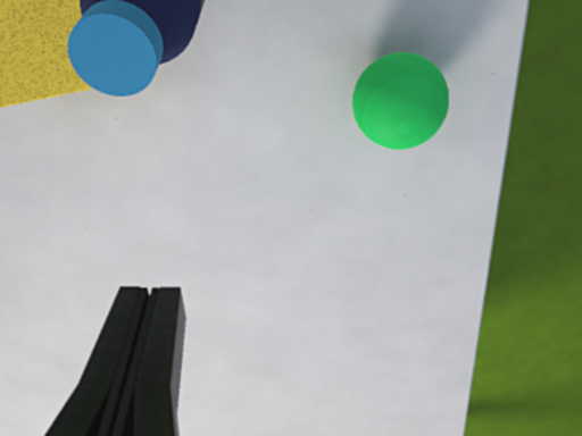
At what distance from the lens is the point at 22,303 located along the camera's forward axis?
0.49 meters

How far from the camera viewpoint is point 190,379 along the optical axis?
56.6 cm

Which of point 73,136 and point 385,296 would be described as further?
point 385,296

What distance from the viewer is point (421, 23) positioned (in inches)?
12.77

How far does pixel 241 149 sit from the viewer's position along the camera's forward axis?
382 mm

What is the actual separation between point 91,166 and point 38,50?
10.6cm

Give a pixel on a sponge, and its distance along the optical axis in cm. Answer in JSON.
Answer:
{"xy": [36, 50], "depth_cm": 30.0}

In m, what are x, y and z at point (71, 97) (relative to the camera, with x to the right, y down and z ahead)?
(-0.143, -0.078, 0.355)

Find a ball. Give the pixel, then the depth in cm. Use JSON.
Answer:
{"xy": [400, 100], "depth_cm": 29.9}

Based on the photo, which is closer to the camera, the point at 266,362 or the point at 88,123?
the point at 88,123

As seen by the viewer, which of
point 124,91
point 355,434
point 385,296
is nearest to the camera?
point 124,91

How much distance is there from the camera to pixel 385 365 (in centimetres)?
55.1

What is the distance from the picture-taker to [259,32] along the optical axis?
1.074 feet

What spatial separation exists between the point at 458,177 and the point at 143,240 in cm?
24.7

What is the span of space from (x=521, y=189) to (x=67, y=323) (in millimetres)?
1123

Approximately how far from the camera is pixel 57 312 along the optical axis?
49.6 cm

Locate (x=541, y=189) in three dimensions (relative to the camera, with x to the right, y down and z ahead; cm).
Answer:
(60.2, -7.0, 131.6)

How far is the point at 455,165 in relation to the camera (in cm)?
39.1

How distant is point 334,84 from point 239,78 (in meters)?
0.06
